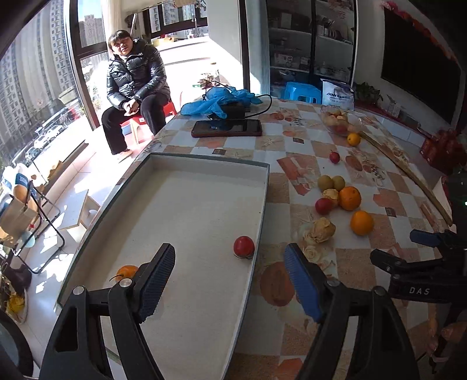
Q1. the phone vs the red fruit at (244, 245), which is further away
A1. the phone

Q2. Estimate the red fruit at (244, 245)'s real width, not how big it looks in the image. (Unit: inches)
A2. 0.9 inches

